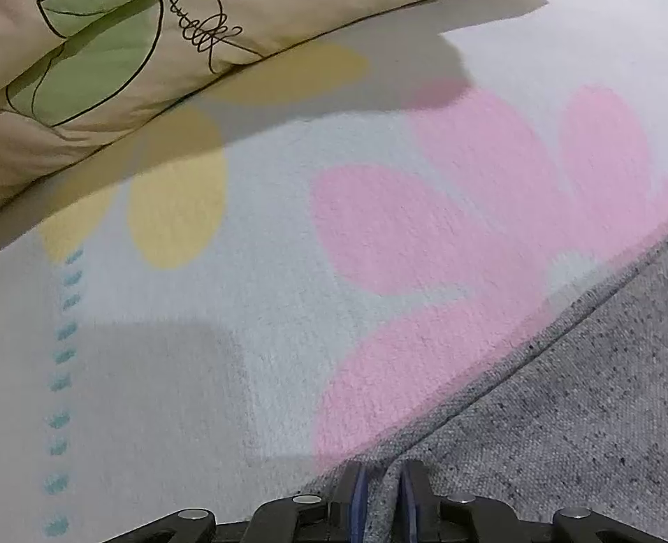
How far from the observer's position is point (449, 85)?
0.841 ft

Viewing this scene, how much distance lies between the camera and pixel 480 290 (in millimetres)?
169

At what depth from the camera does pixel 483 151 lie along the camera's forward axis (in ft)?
0.708

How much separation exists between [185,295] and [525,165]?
147 millimetres

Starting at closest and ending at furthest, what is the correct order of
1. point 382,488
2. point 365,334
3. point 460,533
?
point 460,533
point 382,488
point 365,334

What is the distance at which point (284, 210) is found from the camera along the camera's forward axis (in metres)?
0.221

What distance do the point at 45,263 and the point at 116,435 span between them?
0.434 feet

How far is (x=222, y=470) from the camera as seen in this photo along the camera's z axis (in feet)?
0.496

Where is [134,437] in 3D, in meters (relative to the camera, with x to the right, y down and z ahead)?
(-0.072, 0.055, 0.168)

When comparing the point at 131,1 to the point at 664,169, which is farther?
the point at 131,1

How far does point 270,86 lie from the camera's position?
300mm

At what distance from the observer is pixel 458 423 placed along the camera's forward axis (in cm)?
13.5

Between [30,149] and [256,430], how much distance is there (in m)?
0.253

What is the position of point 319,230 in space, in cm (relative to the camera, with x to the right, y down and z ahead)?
(-0.6, -1.6, 20.8)

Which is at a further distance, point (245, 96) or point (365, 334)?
point (245, 96)

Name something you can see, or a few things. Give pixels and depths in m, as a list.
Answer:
- pastel flowered blanket (181,343): 0.189 m
- leaf-printed duvet (110,15): 0.260 m

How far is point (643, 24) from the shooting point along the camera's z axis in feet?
0.894

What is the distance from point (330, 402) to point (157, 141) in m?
0.213
